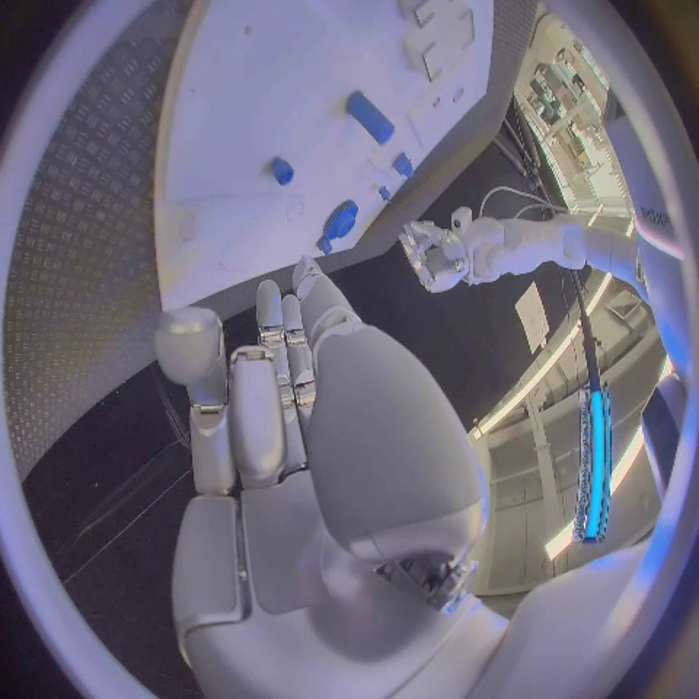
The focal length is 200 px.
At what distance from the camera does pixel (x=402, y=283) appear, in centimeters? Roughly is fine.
100
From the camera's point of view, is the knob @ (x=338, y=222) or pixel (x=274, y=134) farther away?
knob @ (x=338, y=222)
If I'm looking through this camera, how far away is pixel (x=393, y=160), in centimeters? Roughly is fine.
23
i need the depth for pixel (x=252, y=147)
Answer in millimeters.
100
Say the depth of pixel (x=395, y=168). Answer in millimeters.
231
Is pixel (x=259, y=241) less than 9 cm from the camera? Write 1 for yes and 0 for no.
0
